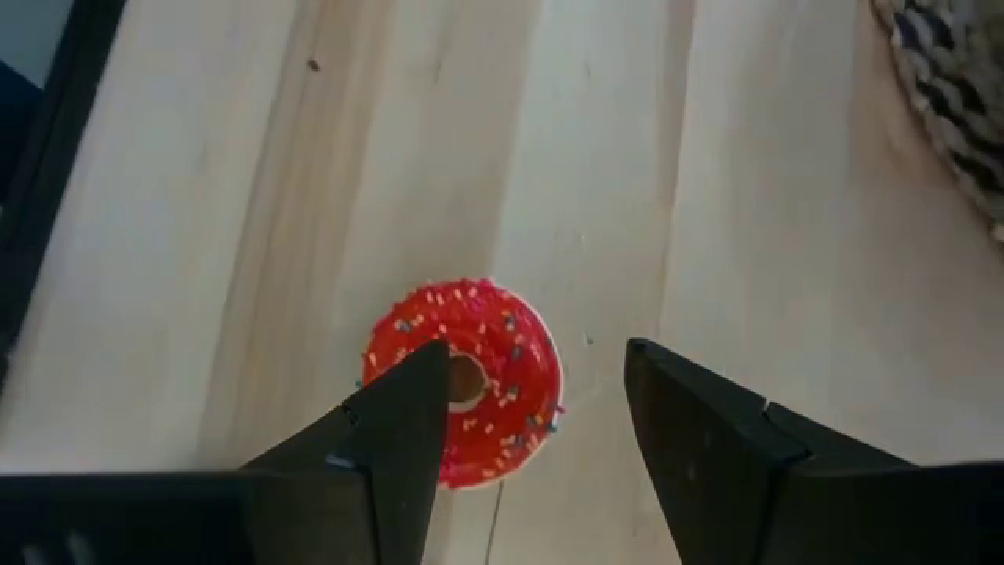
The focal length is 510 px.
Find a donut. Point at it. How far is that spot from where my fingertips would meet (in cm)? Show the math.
Where the fingertips would meet: at (548, 366), depth ≈ 10.9 cm
Donut: at (468, 313), depth ≈ 11.8 cm
Ahead = object depth − fingertip depth = 11.8 − 10.9 = 0.9 cm
Right of the fingertips ≈ -1.8 cm
Down from the fingertips ≈ -1.1 cm
Straight-line distance = √(ahead² + right² + down²) = √(0.9² + (-1.8)² + (-1.1)²) = 2.3 cm
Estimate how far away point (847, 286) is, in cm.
12.6
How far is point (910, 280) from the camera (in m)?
0.125
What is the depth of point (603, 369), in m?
0.130
